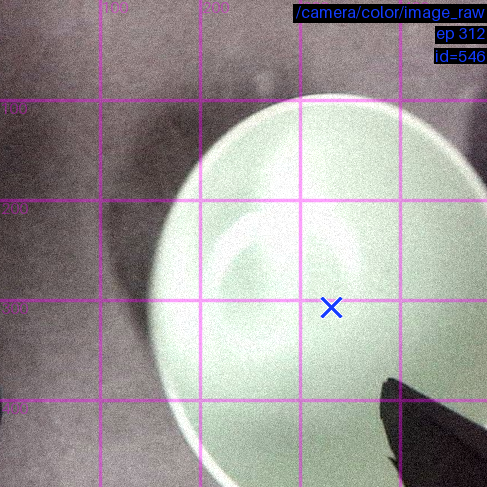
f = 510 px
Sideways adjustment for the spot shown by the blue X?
Just about 2.2 inches to the right.
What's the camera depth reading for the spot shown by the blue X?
Close to 8.4 inches.
